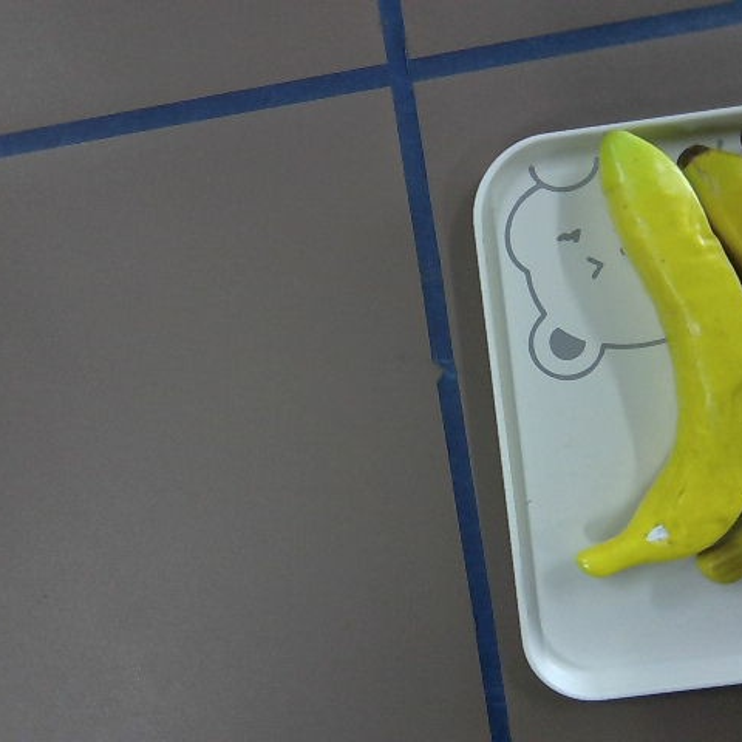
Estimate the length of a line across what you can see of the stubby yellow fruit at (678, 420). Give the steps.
Physical size ≈ 16.1 cm
Endpoints: (671, 558), (691, 190)
Size in pixels = √((691 − 671)² + (558 − 190)²) = 369 px
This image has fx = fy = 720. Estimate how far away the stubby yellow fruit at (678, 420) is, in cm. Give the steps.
Distance from the camera = focal length × physical size / size in pixels = 720 × 16.1 / 369 = 31.4 cm
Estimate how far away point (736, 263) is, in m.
0.31
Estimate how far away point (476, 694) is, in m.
0.36
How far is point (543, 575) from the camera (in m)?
0.35
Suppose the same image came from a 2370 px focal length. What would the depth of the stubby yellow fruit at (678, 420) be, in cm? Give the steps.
Distance from the camera = focal length × physical size / size in pixels = 2370 × 16.1 / 369 = 103.4 cm
